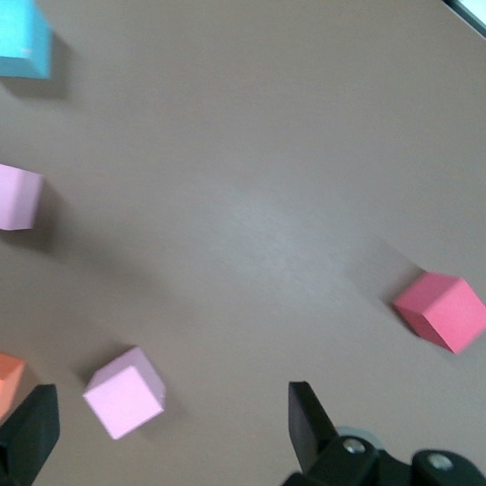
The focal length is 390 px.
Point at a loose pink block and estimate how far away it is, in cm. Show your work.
Pixel: (125, 391)
Endpoints: (95, 414), (156, 373)
Size in pixels = √((156 - 95)² + (414 - 373)²) = 73 px
Physical size ≈ 7.9 cm
Depth = focal length · physical size / size in pixels = 390 · 7.9 / 73 = 42.2 cm
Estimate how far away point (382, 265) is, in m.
0.473
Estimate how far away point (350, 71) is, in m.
0.457
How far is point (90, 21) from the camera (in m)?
0.437
